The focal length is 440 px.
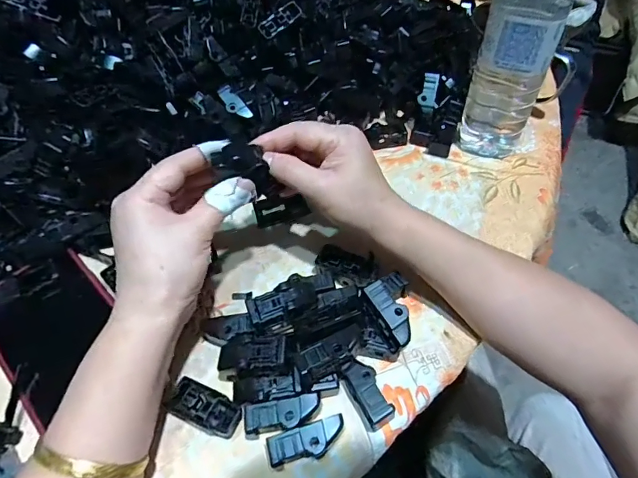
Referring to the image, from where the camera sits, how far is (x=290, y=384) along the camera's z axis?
0.31 meters

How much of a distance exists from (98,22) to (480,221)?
40.9 cm

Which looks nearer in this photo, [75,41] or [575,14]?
[75,41]

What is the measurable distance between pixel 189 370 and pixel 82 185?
188 millimetres

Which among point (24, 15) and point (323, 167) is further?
point (24, 15)

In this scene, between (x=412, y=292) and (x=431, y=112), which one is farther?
(x=431, y=112)

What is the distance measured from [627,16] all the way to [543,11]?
62.61 inches

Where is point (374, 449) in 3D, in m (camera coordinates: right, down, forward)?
(0.039, 0.139, 0.302)

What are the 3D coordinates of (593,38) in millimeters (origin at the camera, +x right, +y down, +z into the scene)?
(606, -441, 879)

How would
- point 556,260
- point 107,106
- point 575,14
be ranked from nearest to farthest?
point 107,106 → point 575,14 → point 556,260

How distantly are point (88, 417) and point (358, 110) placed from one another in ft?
1.15

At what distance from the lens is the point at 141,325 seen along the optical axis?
10.21 inches

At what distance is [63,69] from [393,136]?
0.32 metres

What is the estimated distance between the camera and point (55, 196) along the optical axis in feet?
1.32

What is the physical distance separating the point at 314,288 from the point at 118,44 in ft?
1.04

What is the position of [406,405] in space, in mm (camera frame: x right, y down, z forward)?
(62, 115, 311)

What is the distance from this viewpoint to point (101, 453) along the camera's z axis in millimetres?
249

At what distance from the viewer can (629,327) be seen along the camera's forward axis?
29.7 cm

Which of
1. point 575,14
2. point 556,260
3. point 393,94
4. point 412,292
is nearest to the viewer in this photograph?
point 412,292

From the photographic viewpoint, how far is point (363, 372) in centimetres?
30.4

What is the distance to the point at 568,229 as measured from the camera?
1.31 metres

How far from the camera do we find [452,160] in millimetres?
438

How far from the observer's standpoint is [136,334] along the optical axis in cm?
25.8
